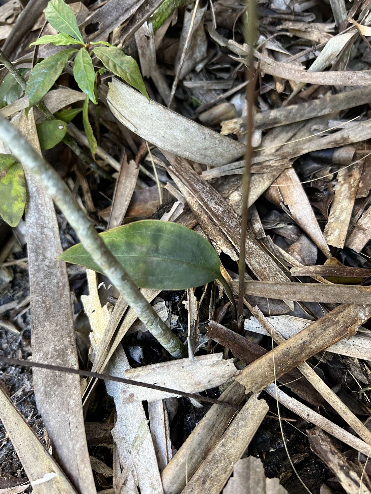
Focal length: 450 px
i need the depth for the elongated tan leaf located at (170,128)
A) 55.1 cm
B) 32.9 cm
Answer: B) 32.9 cm
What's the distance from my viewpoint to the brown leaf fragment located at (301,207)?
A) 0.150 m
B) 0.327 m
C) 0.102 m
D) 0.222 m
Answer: B) 0.327 m
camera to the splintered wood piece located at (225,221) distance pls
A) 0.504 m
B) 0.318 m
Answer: B) 0.318 m
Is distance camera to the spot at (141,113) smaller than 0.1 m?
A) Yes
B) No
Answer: B) No
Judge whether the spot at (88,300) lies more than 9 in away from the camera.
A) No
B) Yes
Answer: B) Yes
